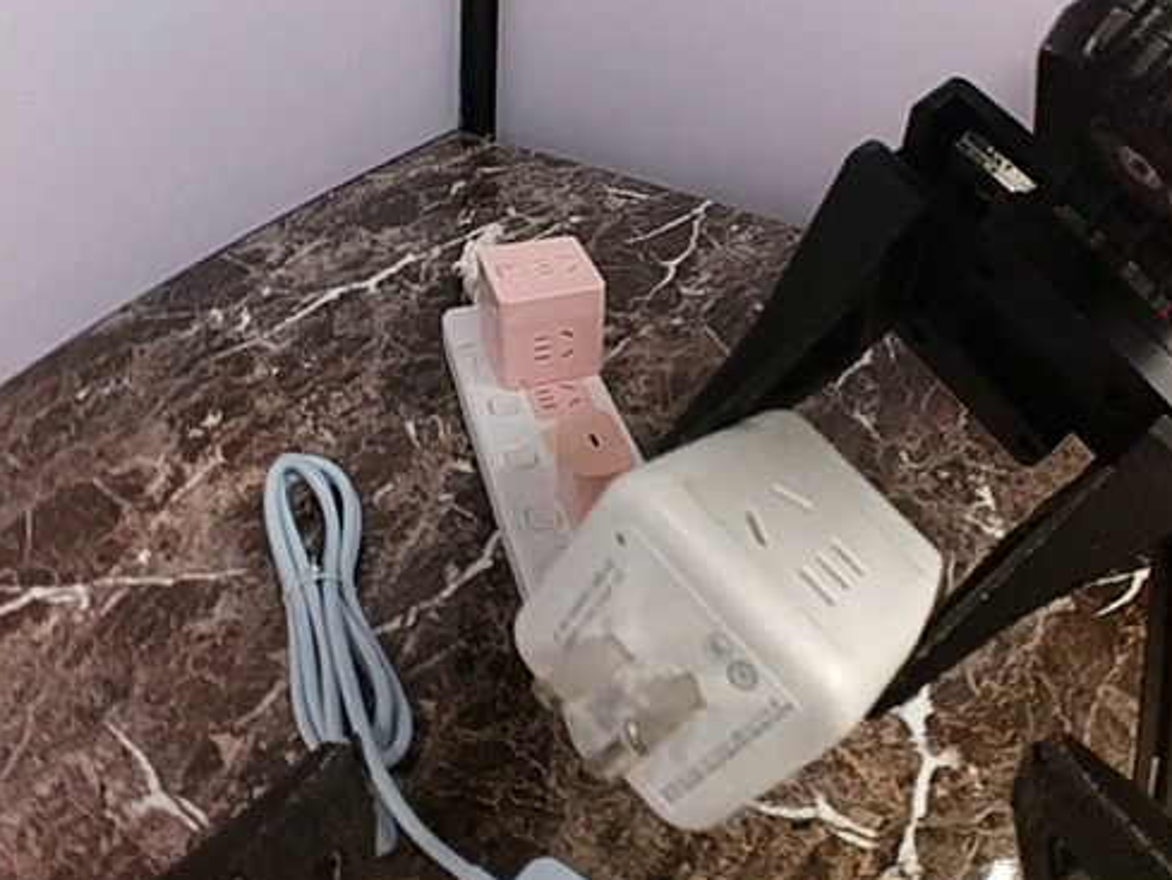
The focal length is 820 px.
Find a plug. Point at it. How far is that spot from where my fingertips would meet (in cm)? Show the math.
Where the fingertips would meet: pixel (706, 795), depth ≈ 9.2 cm
Plug: pixel (736, 603), depth ≈ 12.3 cm
Forward = object depth - fingertip depth = 12.3 - 9.2 = 3.1 cm
Right of the fingertips ≈ 0.5 cm
Down from the fingertips ≈ -1.7 cm
Distance = √(forward² + right² + down²) = √(3.1² + 0.5² + (-1.7)²) = 3.6 cm
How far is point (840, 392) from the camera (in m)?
0.527
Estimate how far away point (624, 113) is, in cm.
82.4
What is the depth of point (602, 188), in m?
0.737
